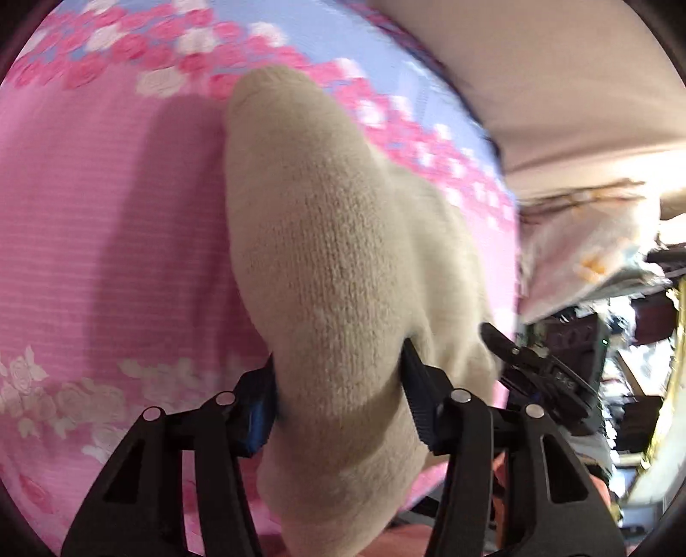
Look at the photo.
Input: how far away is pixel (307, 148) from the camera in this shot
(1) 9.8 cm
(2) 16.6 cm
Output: 1
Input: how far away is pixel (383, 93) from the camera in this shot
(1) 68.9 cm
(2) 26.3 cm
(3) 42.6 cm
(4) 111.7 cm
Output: 2
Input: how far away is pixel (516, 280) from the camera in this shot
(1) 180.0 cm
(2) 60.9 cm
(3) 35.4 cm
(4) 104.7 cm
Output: 2
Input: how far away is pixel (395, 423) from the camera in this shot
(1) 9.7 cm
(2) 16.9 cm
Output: 1
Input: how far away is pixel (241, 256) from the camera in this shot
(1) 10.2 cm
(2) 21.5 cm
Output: 1
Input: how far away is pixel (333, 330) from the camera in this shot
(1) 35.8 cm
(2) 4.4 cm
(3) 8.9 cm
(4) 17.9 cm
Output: 3
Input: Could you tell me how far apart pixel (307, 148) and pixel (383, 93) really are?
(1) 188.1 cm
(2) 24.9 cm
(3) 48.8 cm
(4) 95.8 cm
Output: 2
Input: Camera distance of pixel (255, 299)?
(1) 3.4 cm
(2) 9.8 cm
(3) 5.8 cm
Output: 2
